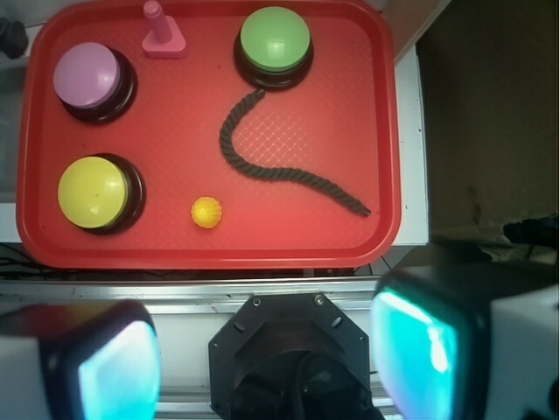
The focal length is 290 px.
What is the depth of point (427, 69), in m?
0.31
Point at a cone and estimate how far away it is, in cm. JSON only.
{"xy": [208, 213], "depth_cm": 27.0}
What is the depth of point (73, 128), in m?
0.29
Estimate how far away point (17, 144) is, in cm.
29.7
